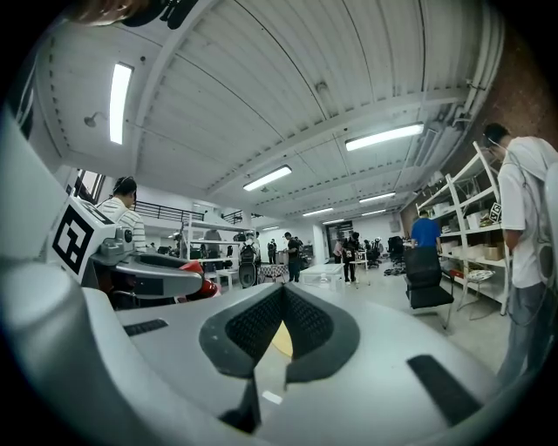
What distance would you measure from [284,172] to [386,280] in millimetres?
3963

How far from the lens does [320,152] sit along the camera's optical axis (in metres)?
2.399

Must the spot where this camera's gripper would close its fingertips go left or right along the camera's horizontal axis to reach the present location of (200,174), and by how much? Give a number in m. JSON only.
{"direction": "left", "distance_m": 1.930}

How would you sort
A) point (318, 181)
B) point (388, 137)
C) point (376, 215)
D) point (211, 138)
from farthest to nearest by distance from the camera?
1. point (376, 215)
2. point (318, 181)
3. point (211, 138)
4. point (388, 137)

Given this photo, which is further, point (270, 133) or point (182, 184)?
point (182, 184)

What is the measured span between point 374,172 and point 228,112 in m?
3.445

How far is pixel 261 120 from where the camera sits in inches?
64.92

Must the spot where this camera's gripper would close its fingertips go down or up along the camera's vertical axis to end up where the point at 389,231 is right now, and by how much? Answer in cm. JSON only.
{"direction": "down", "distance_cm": 44.1}

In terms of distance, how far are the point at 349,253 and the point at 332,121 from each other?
3.099 meters

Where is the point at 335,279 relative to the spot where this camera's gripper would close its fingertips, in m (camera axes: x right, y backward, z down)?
(0.830, -1.725, 0.865)

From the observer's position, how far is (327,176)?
3335 millimetres

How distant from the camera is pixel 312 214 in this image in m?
5.183

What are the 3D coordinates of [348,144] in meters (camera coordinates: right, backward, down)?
(0.981, -1.660, -1.106)

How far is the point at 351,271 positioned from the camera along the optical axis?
3.429 meters

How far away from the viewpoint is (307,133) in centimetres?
181.3

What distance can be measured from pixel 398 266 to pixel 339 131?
202.56 inches

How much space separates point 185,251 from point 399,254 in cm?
734.2

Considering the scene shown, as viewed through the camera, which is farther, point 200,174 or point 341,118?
point 200,174

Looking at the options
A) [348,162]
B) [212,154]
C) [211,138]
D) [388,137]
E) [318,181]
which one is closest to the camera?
[388,137]

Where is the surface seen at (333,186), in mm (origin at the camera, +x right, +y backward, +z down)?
(1472, -3526, -921)

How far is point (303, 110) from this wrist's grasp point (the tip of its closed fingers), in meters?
2.127

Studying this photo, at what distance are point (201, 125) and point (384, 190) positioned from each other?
5.819m

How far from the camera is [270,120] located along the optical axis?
1.664 meters

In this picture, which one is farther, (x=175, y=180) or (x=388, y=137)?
(x=175, y=180)

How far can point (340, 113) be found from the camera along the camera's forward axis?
1520 mm

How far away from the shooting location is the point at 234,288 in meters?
3.335

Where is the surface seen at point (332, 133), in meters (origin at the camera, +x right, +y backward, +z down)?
(0.871, -1.930, -1.461)
